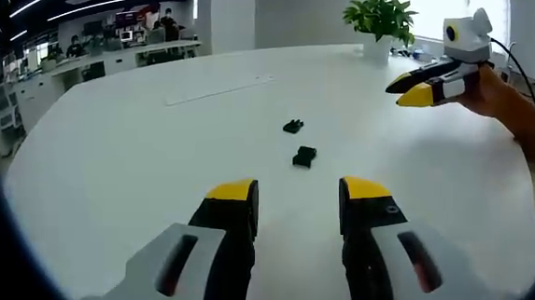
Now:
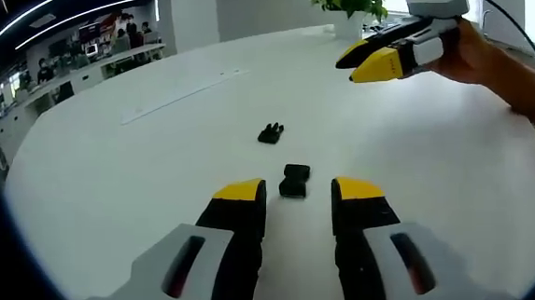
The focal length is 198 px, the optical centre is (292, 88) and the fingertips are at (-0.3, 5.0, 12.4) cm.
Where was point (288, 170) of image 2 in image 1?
[301, 150]
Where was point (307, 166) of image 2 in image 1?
[315, 149]
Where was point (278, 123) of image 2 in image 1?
[300, 120]
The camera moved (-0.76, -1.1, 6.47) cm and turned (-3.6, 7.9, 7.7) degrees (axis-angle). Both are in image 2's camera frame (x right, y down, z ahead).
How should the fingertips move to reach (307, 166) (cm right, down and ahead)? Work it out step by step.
Same point in image 1: (315, 149)
Lens distortion: small
Without the rotation = (315, 149) rotated by (3.6, -7.9, -7.7) degrees = (294, 133)
Shift in y = 133 - 166 = -33 px
Pixels from centre = 133 - 88 = 45 px
Depth = (focal length * move down - pixels from centre * move ahead) / shift = (198 * (-1.1) - 45 * 6.47) / (-33) = (-217.8 - 291.15) / (-33) = -508.95 / (-33) = 15.4 cm
Right of the camera: about 1.3 cm
Down from the camera: about 6.4 cm
From the fingertips = (right, down, depth) - fingertips = (1.3, 6.4, 15.4) - (-0.3, 5.0, 12.4) = (1.6, 1.4, 3.0) cm
Would the fingertips close on that exact spot? no
